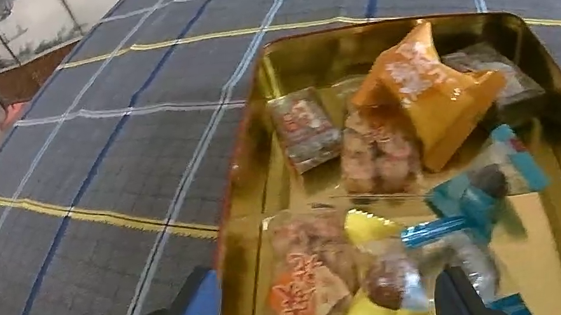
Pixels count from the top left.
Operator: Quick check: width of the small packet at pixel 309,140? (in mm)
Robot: Something like 31 mm.
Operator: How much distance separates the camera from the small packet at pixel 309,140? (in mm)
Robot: The small packet at pixel 309,140 sits about 219 mm away.
